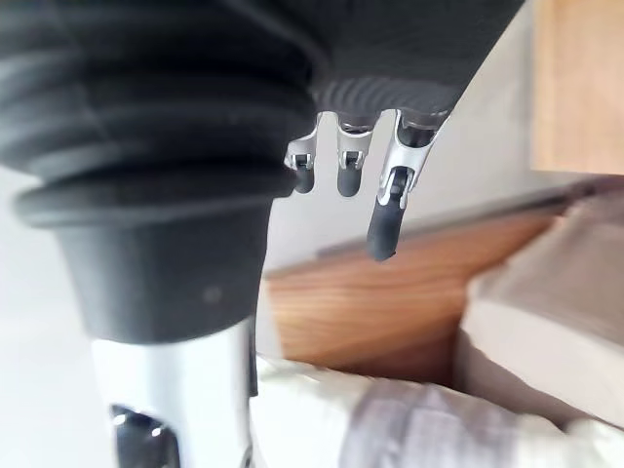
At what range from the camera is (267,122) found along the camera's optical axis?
0.054m

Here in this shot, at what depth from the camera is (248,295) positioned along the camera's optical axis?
6.3 cm

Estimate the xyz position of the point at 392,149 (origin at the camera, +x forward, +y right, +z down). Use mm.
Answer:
(133, 40, -43)

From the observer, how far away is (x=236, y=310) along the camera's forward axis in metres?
0.060

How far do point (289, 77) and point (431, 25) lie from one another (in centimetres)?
3.4

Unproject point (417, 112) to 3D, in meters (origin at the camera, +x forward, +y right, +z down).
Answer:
(0.097, 0.038, -0.044)

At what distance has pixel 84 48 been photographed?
1.57 inches

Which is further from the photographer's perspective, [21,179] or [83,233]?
[21,179]

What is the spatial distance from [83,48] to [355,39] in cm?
4.8

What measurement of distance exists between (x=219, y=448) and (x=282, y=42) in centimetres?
8.0

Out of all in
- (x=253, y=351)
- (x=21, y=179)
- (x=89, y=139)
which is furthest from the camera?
(x=21, y=179)

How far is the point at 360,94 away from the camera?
0.261 feet

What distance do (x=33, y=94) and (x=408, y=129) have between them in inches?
4.41

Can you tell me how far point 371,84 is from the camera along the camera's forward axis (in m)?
0.077

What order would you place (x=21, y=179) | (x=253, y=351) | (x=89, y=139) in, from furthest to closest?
(x=21, y=179) → (x=253, y=351) → (x=89, y=139)

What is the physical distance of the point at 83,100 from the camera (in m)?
0.042

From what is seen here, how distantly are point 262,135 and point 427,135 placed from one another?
0.088 meters

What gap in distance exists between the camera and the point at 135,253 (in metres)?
0.052

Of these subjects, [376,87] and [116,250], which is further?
[376,87]

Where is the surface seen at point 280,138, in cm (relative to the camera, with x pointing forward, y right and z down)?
(5.7, -0.5, -2.1)

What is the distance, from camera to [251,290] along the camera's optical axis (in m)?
0.064

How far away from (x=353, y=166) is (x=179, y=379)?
121 mm
